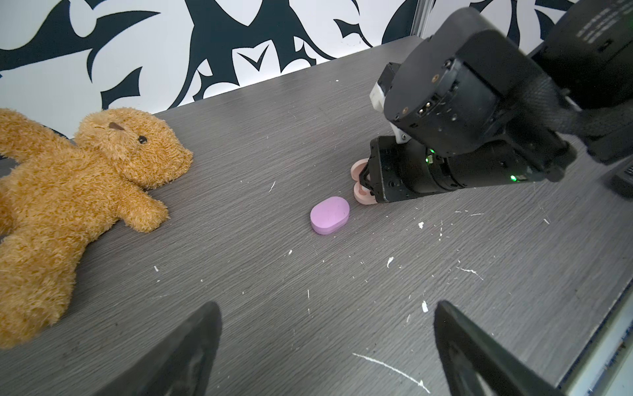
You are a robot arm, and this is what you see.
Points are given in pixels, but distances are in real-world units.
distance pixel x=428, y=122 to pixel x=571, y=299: 12 in
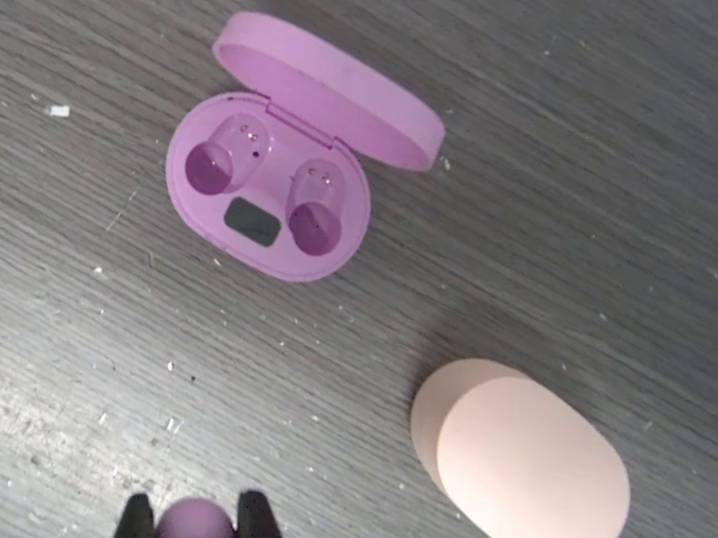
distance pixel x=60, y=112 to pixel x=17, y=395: 3 in
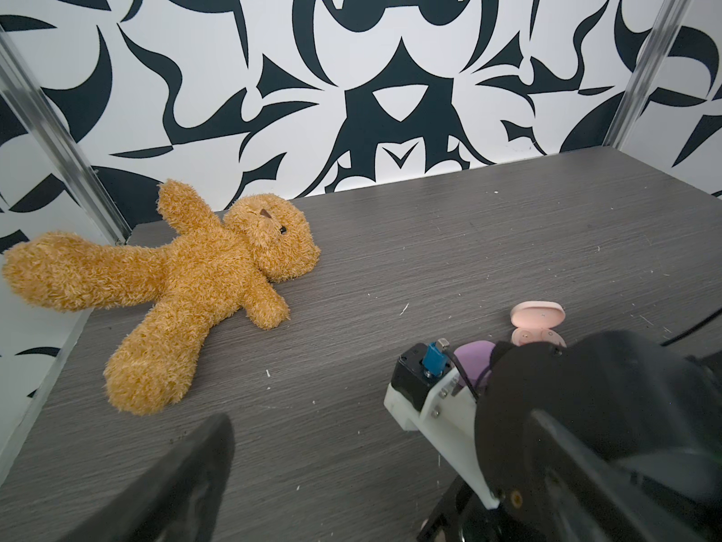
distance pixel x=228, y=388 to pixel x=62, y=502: 6 in
